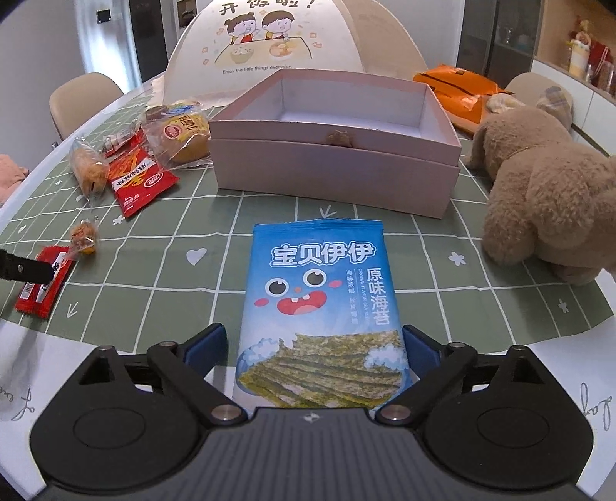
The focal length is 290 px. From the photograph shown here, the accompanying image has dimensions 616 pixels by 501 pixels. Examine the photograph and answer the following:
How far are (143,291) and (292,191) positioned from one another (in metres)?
0.140

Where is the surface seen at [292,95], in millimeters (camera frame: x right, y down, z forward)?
(-27, -221, 338)

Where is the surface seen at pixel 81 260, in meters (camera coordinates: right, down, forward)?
(-0.200, 0.000, 0.189)

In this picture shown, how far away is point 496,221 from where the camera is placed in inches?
6.75

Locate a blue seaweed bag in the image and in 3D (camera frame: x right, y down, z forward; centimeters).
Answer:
(320, 308), at (0.4, 2.6, 15.0)

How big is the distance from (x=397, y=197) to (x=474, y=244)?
74 millimetres

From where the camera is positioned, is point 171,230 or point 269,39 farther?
point 269,39

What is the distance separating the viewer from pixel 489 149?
0.741 ft

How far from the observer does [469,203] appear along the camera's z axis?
0.237 meters

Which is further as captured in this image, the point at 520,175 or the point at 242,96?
the point at 242,96

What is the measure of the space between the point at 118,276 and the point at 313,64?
1.352 feet

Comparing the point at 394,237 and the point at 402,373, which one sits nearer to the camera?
the point at 402,373

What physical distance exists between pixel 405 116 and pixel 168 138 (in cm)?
28.9

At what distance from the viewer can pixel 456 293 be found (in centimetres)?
17.2

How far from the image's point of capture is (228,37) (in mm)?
371

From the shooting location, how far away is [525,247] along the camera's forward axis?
0.530 ft

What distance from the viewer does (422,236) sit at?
207 millimetres

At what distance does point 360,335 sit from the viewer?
0.139 m
